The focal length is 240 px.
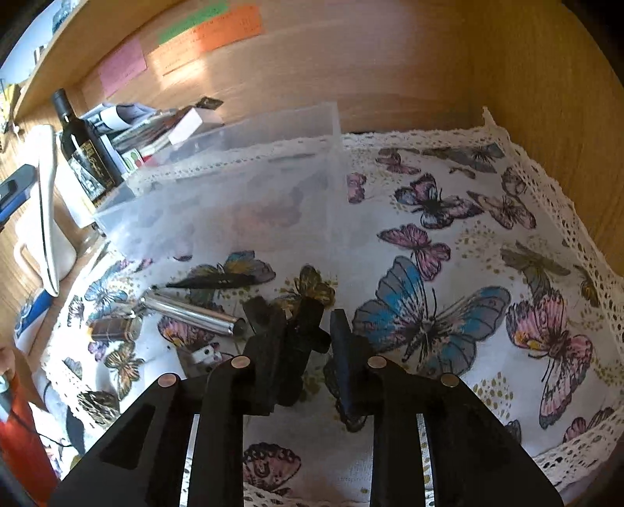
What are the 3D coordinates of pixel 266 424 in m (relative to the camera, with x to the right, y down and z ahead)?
(-0.020, 0.085, 0.101)

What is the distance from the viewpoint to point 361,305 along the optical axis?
0.464 feet

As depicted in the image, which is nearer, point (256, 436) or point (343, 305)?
point (256, 436)

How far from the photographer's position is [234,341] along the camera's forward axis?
14.1 centimetres

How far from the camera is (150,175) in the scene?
270 millimetres

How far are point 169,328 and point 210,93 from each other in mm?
384

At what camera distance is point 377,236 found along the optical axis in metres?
0.176

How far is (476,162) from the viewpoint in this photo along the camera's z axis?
0.222m

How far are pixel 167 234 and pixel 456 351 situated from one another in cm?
23.1

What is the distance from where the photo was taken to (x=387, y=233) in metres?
0.176

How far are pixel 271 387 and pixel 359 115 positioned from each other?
0.389 metres

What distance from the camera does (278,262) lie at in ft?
0.581

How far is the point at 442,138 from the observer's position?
25.7 centimetres

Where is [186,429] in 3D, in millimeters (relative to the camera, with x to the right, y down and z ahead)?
(-38, 54, 55)

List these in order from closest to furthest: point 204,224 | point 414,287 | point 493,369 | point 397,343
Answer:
point 493,369
point 397,343
point 414,287
point 204,224

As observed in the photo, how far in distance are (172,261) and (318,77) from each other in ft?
1.078

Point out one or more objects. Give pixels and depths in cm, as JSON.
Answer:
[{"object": "butterfly-print cloth", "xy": [468, 254], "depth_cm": 14.5}]

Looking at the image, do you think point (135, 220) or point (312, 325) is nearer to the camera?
point (312, 325)
